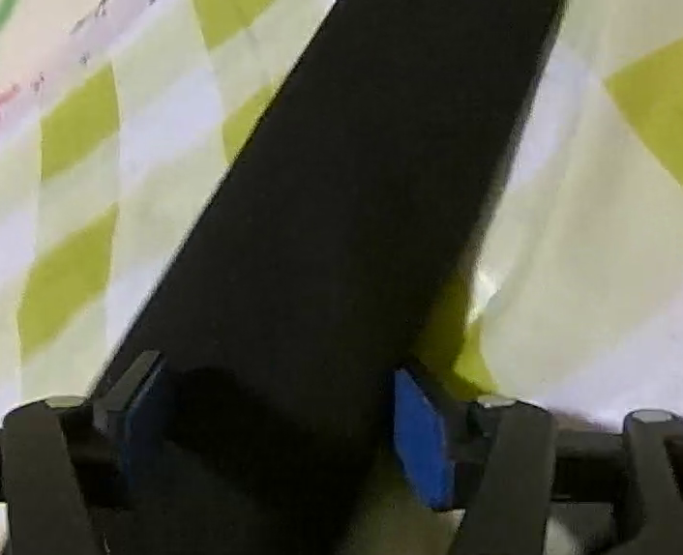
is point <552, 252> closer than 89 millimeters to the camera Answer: no
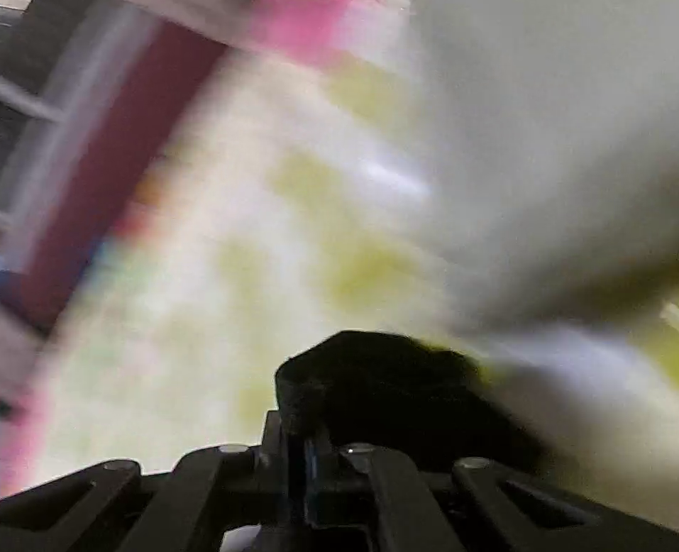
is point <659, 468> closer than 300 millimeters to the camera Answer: yes
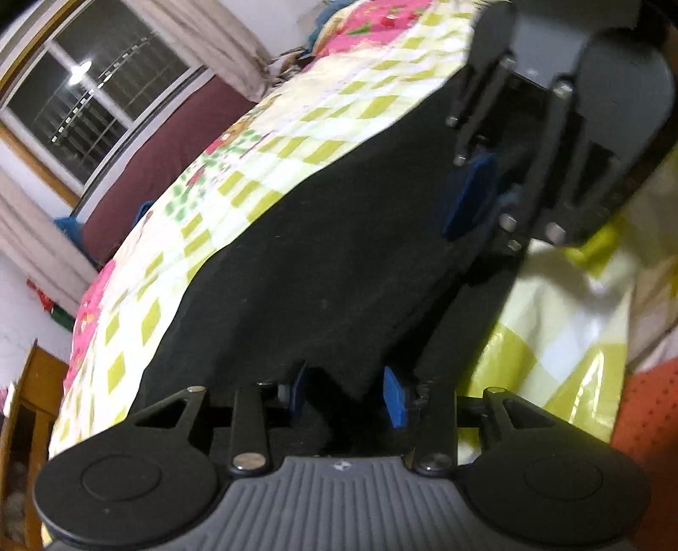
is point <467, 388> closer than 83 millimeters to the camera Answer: no
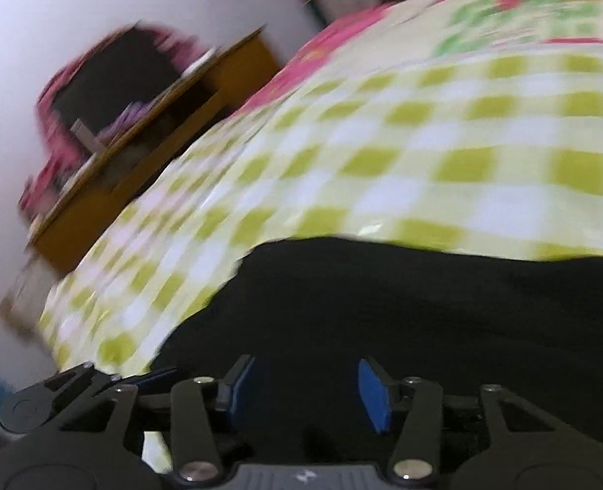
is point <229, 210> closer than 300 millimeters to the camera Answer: no
